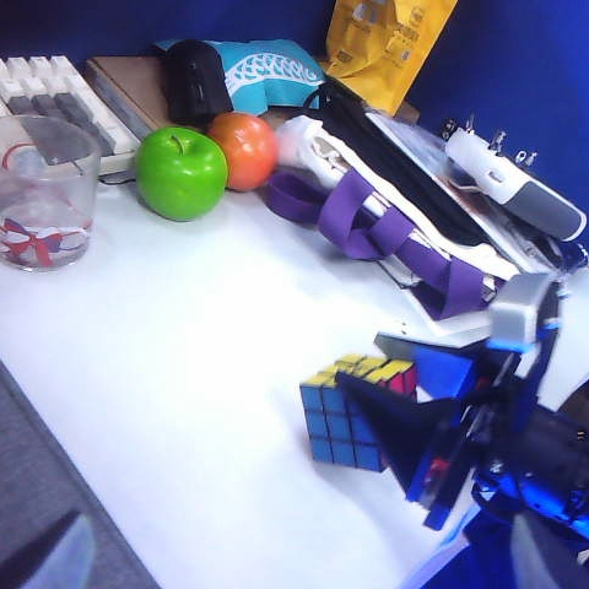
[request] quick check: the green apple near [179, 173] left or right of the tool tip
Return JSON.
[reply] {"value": "left"}
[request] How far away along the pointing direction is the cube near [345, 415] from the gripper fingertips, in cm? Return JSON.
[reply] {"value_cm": 21.4}
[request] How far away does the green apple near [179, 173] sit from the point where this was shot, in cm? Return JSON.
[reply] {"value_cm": 47.6}
